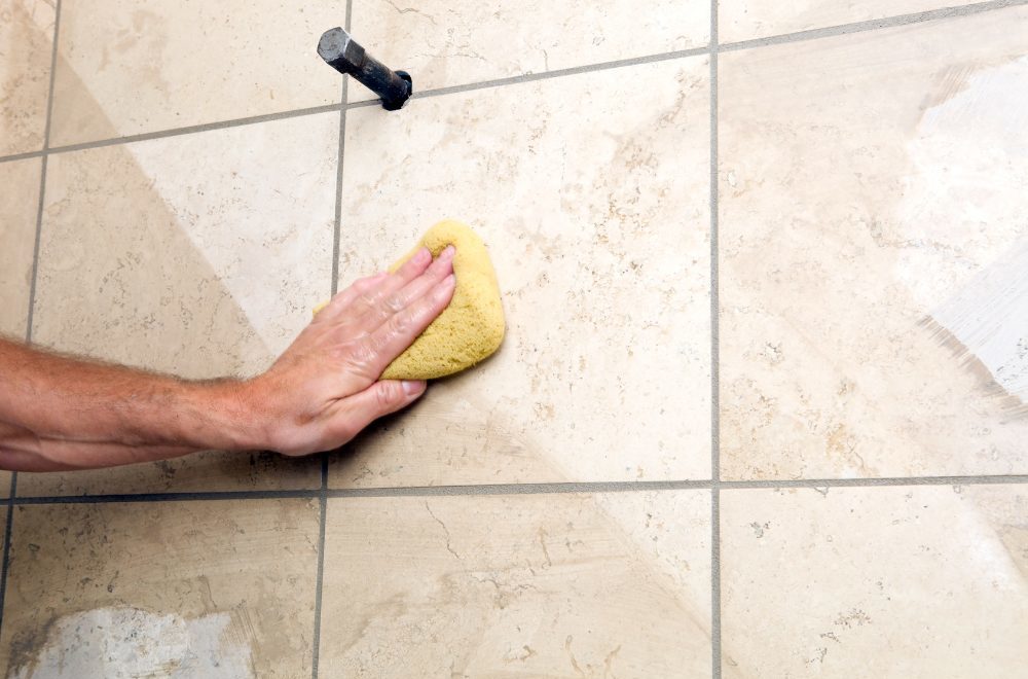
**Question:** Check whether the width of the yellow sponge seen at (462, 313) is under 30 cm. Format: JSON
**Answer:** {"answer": true}

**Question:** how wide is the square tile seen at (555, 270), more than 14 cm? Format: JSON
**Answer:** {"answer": true}

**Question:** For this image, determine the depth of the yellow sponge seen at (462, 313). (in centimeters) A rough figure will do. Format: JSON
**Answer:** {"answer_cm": 95}

